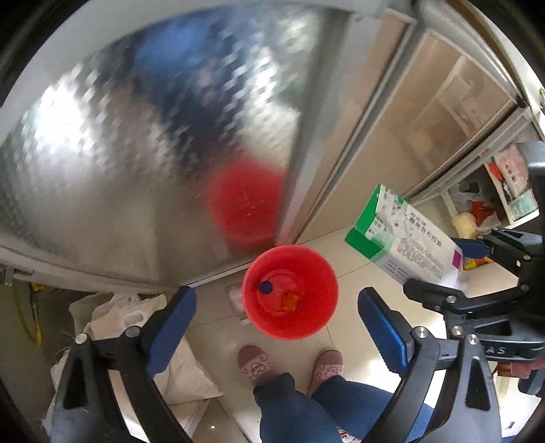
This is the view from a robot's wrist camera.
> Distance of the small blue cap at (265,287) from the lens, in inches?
22.4 inches
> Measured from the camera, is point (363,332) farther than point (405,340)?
Yes
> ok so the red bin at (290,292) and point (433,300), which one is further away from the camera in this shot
The red bin at (290,292)
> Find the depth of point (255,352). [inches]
21.2 inches
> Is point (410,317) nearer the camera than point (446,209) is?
Yes
